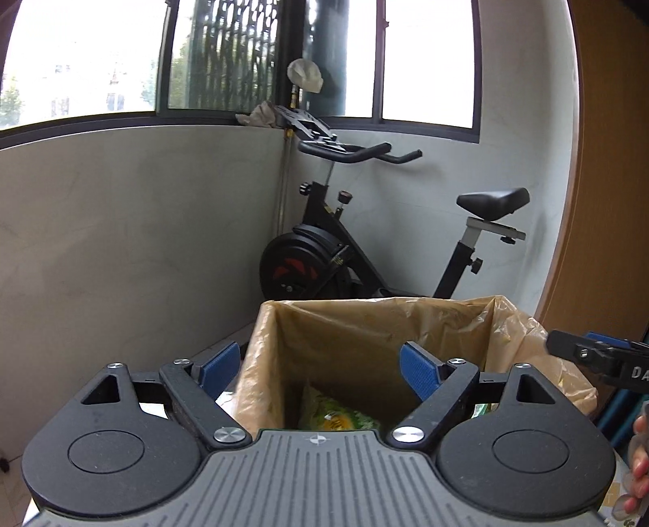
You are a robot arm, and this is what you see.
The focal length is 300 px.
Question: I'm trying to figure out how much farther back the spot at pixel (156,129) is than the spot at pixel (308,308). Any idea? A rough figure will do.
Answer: about 56 centimeters

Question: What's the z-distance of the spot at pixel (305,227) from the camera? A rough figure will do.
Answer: about 124 centimeters

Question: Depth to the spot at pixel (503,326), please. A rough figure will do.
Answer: about 30 centimeters

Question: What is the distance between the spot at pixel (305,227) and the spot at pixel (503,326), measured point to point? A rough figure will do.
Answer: about 100 centimeters

